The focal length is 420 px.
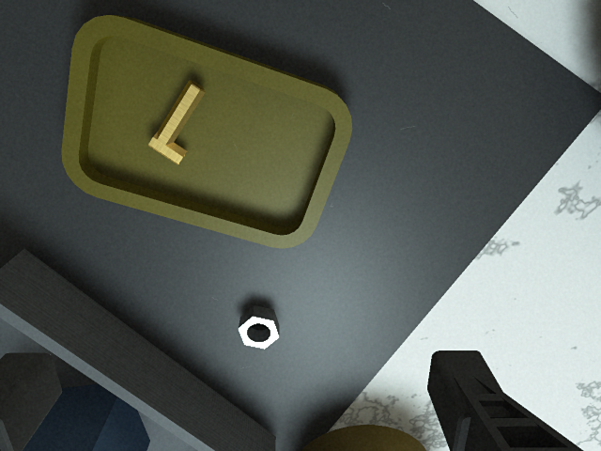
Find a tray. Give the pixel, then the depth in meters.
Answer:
[228,139], 0.188 meters

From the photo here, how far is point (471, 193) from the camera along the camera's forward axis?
205 millimetres

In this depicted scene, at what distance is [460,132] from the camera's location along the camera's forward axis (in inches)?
7.57

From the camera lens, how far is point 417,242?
21.6 cm

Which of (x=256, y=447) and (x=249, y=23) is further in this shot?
(x=256, y=447)

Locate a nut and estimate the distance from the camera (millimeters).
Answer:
(259,334), 233 millimeters

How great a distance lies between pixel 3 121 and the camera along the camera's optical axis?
0.609 feet

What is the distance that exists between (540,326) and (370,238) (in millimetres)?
116

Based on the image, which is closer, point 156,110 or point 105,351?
point 156,110

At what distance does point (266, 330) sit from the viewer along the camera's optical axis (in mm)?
236

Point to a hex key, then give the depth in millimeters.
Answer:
(177,123), 178 millimeters

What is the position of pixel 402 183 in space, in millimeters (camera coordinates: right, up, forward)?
(49, 20, 202)

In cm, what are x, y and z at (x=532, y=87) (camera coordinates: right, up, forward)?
(10.1, 6.0, 18.4)

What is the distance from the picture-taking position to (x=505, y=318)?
9.38 inches

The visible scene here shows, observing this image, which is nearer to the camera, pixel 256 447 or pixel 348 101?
pixel 348 101

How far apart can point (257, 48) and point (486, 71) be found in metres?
0.098

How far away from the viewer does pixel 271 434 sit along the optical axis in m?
0.272

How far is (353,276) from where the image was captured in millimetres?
223

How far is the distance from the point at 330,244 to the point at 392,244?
3.2 centimetres

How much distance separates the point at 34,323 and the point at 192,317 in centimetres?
7.4
